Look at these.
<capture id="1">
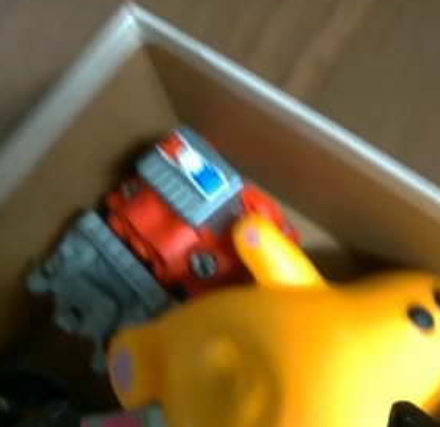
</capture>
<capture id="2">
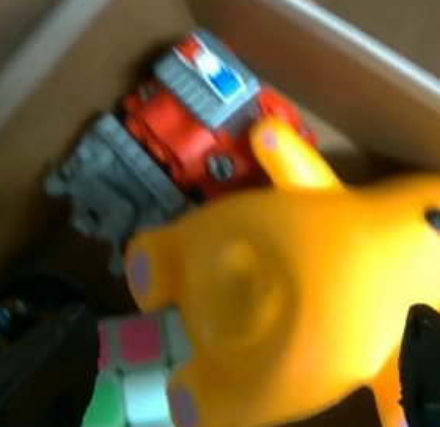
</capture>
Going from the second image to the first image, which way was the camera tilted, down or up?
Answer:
Up.
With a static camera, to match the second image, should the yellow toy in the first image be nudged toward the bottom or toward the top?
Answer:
Toward the top.
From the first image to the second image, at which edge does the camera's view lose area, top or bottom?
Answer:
Top.
